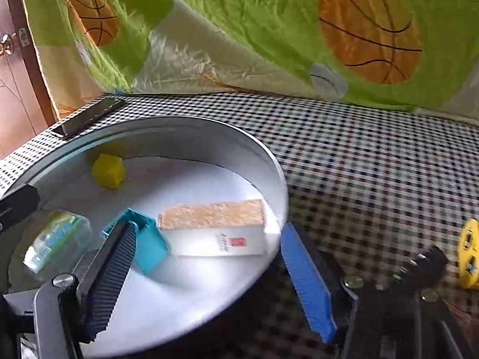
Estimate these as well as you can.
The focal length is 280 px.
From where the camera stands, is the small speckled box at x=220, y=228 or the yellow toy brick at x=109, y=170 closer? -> the small speckled box
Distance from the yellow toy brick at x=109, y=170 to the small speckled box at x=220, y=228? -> approx. 16.4 centimeters
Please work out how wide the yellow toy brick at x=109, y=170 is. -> approx. 4.0 centimeters
